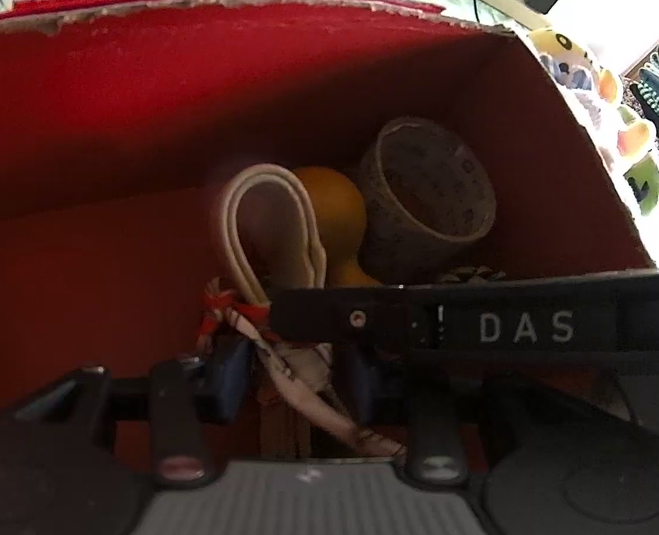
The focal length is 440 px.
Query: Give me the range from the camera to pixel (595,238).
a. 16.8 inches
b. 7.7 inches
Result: b.
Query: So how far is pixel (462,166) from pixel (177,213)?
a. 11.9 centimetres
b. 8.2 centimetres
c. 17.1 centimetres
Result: c.
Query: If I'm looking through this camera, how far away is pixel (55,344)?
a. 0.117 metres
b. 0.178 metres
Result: b.
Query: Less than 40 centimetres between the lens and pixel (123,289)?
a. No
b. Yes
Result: b.
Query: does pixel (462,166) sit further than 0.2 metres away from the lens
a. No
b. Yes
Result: b.
